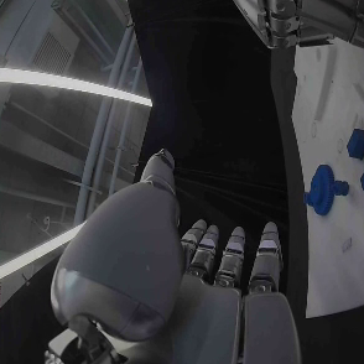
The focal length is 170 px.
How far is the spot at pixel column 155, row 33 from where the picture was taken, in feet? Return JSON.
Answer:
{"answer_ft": 4.5}
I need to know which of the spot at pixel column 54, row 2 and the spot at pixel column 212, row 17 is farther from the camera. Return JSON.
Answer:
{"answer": "spot at pixel column 54, row 2"}
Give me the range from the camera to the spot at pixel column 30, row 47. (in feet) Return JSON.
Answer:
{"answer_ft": 4.4}
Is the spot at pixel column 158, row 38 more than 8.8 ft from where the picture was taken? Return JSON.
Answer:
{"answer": false}
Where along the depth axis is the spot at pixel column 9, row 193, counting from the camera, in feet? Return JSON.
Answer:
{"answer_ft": 4.5}
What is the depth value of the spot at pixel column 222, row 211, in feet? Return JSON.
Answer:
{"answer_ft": 3.4}
